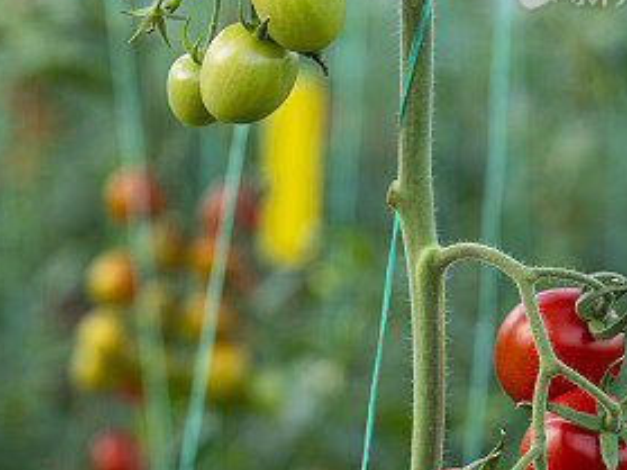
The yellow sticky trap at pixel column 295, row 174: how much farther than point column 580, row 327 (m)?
1.198 m

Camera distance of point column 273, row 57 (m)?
0.755 m

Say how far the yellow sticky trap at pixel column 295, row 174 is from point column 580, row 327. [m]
1.201 m

